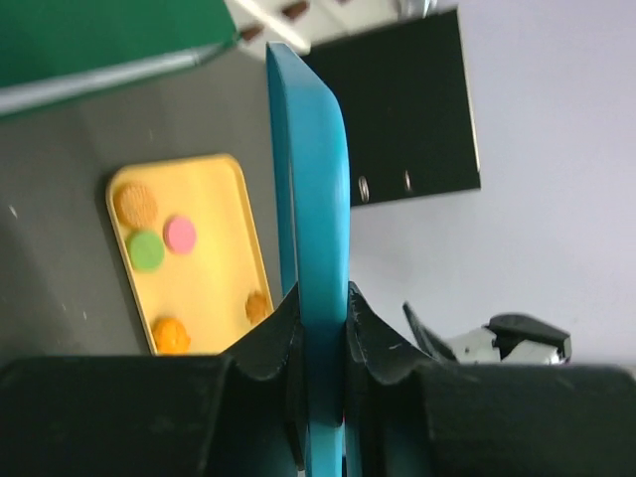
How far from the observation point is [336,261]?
94 mm

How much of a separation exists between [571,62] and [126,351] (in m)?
0.740

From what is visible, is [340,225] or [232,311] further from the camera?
[232,311]

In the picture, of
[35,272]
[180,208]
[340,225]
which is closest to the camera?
[340,225]

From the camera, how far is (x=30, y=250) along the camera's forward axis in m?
0.316

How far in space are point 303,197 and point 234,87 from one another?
0.554 metres

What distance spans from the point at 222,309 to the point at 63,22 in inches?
14.02

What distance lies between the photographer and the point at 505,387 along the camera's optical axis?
0.032 m

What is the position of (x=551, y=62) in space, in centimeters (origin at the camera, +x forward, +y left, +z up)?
(61.2, -36.3, 28.2)

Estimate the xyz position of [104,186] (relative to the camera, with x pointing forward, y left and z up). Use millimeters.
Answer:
(381, 216, 52)

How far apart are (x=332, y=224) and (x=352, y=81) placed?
0.622m

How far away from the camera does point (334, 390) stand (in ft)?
0.347

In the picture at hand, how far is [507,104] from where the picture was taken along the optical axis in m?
0.654

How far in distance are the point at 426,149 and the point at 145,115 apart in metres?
0.436

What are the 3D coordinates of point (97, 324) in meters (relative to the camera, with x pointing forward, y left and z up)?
(0.364, 0.213, -0.081)

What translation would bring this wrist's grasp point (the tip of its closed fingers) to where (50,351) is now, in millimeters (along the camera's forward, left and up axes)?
(175, 232, -76)

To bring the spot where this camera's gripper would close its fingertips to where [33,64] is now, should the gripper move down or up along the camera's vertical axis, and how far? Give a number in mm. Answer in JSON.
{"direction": "up", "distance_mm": 127}

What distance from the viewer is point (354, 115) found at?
0.672 meters

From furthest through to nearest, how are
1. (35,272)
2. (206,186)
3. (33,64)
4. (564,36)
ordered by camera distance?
(564,36) → (206,186) → (35,272) → (33,64)

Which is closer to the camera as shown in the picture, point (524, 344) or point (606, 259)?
point (524, 344)

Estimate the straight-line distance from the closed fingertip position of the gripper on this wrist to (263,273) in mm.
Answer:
455

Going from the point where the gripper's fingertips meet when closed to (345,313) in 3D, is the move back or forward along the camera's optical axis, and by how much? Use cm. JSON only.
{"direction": "back", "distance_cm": 4.7}

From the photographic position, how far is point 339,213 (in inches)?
3.55

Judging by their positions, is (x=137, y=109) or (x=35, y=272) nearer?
(x=35, y=272)

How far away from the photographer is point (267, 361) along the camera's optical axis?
0.248ft

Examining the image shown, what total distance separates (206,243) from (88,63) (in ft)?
0.871

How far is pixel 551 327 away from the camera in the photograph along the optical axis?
0.535 m
